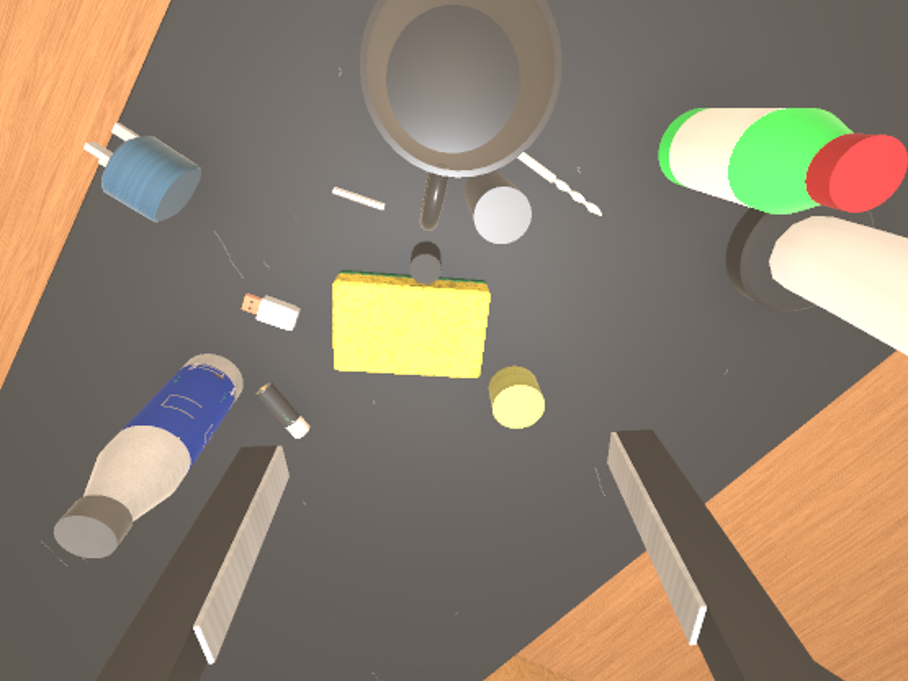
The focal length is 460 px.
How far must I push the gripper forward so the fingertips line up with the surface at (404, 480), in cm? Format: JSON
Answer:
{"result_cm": 22.1}
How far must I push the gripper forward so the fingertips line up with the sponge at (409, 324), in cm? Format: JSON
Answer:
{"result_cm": 19.8}
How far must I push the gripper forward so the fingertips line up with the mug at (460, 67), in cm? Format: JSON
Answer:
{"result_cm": 22.3}
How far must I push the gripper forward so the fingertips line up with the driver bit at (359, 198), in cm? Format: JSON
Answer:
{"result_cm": 22.0}
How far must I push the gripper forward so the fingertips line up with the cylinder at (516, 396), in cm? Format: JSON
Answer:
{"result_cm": 19.7}
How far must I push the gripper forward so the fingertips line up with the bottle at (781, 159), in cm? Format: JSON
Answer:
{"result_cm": 12.4}
